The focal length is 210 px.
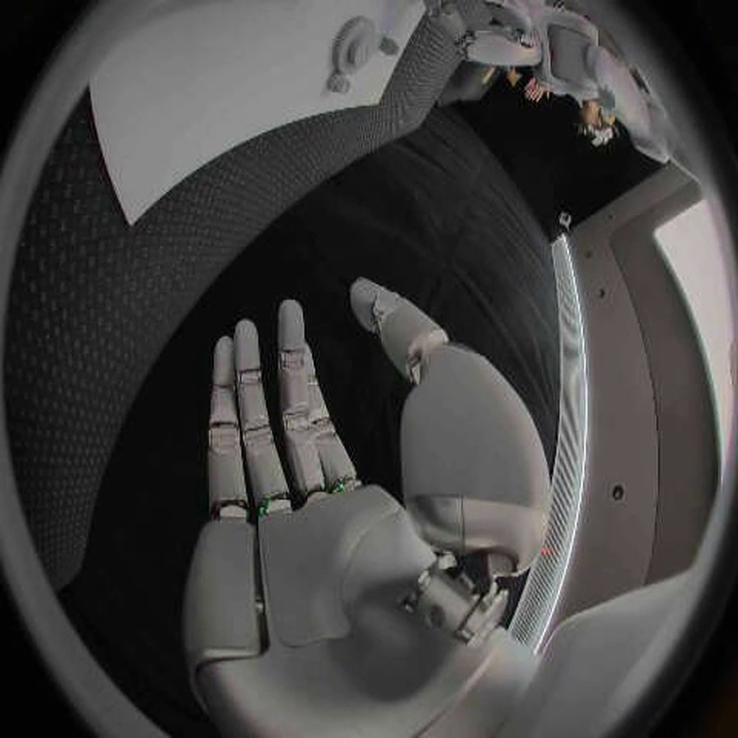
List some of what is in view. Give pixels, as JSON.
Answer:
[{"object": "board", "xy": [232, 93]}]

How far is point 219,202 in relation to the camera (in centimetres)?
14.9

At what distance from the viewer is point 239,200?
0.174m

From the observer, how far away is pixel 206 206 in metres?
0.139

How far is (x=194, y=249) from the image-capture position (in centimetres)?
15.7

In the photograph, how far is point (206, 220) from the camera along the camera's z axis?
0.149m

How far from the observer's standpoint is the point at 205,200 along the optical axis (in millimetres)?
132
